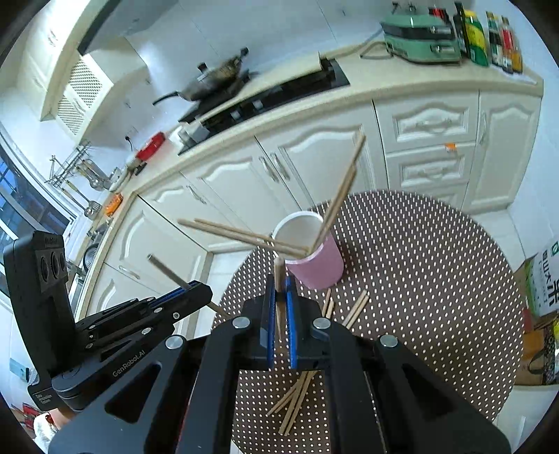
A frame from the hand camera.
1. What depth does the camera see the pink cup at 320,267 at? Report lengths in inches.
10.8 inches
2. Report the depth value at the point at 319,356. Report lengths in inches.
2.6 inches
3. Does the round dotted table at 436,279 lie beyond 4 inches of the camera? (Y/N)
Y
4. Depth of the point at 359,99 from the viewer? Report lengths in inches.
19.5 inches
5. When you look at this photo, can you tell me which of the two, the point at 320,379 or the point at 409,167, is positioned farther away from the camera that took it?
The point at 409,167
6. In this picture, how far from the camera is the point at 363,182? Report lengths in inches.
30.4 inches
